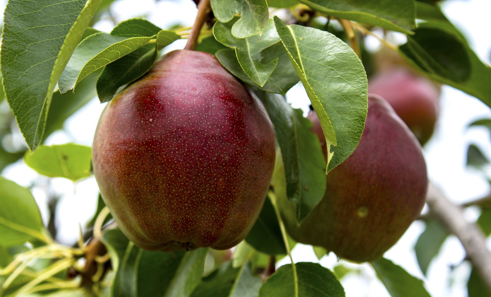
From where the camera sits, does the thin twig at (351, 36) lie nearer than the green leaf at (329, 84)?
No.

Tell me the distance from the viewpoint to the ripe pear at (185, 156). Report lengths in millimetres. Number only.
287

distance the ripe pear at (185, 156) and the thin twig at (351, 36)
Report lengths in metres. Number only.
0.173

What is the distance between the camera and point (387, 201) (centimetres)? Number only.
35.3

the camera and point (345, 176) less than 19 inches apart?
Yes.

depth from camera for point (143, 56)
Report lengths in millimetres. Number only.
322

